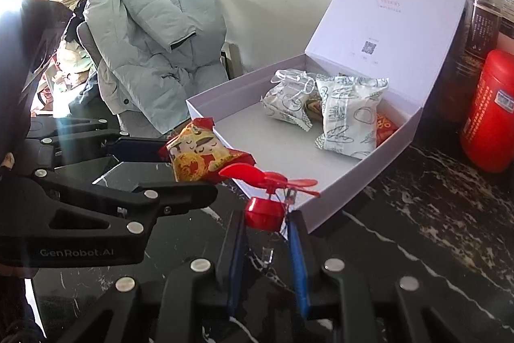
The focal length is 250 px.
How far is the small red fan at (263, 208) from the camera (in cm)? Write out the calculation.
Physical span ≈ 2.8 cm
Opposite edges: (259, 229), (272, 172)
Span in the image = √((272 - 259)² + (229 - 172)²) = 58 px
Distance = focal length × physical span / span in the image = 250 × 2.8 / 58 = 12.1 cm
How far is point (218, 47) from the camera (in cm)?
85.5
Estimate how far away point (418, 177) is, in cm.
26.4
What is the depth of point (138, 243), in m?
0.087
